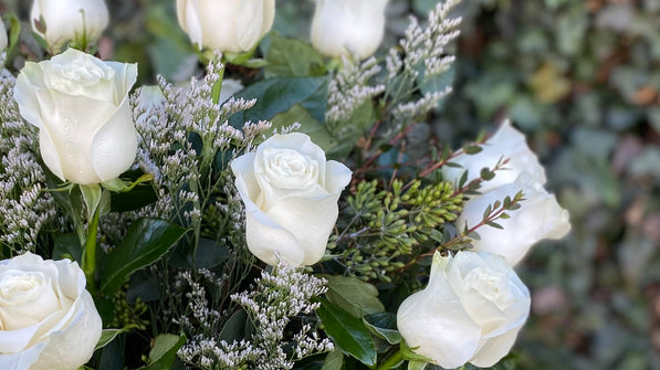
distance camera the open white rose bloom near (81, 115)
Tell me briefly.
601 mm from the camera.
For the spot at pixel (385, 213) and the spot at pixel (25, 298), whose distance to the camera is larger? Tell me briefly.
That would be the spot at pixel (385, 213).
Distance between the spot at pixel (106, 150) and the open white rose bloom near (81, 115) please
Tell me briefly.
Around 20 mm, point to point.
